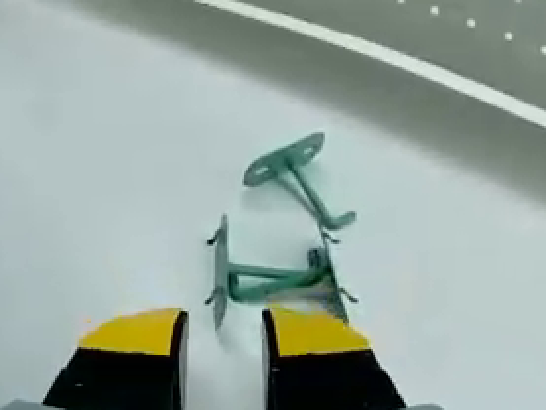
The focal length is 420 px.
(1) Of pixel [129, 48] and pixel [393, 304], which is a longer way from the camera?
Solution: In terms of distance to the camera, between pixel [129, 48] and pixel [393, 304] the larger belongs to pixel [129, 48].
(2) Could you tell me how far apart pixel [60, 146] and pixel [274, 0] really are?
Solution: The direct distance between pixel [60, 146] and pixel [274, 0] works out to 20 cm.
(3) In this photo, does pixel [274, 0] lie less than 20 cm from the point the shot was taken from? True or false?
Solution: false
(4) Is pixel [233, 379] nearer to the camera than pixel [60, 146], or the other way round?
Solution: In the depth comparison of pixel [60, 146] and pixel [233, 379], the closer one is pixel [233, 379].
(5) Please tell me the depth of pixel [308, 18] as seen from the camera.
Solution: Along the camera's viewing axis, pixel [308, 18] is 29 cm out.
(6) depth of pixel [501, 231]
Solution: From the viewpoint of this photo, pixel [501, 231] is 18 cm away.
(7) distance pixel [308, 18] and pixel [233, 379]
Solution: Measured point to point, pixel [308, 18] and pixel [233, 379] are 26 cm apart.
